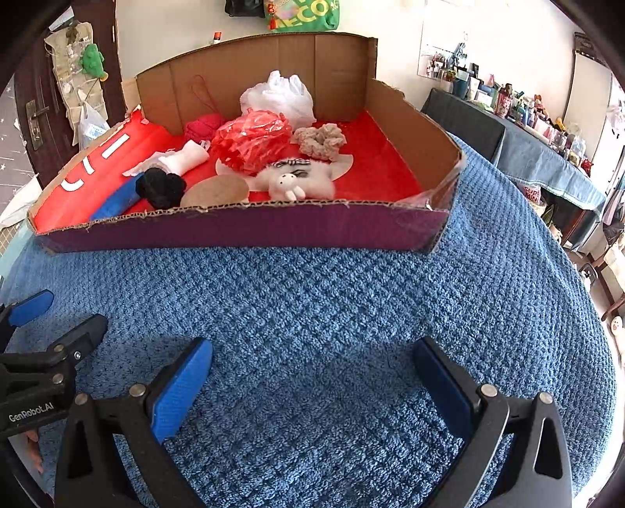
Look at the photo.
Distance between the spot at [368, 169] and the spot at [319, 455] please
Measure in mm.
Just about 208 mm.
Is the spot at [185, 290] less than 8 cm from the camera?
no
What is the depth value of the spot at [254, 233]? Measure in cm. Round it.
Approximately 13 cm.
